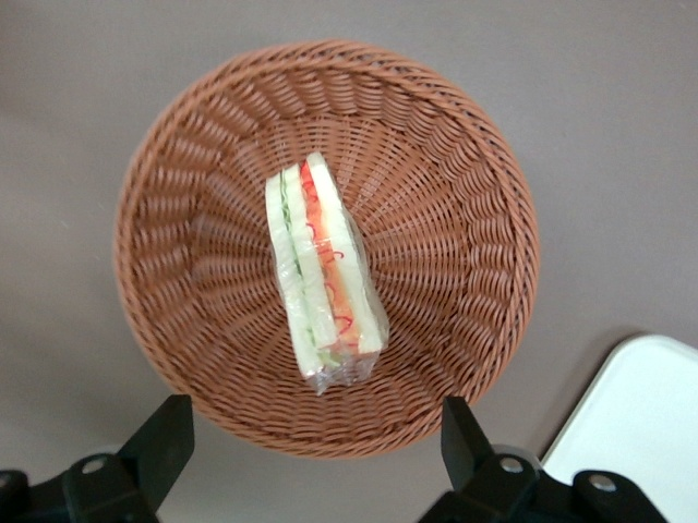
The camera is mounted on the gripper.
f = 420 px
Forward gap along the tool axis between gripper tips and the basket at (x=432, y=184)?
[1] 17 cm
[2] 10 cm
1
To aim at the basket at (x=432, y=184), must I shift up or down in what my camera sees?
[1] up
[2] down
1
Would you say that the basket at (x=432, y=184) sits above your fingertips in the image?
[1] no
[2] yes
2
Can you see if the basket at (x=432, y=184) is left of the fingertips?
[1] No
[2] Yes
1
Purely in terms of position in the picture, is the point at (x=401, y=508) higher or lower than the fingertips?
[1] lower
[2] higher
1
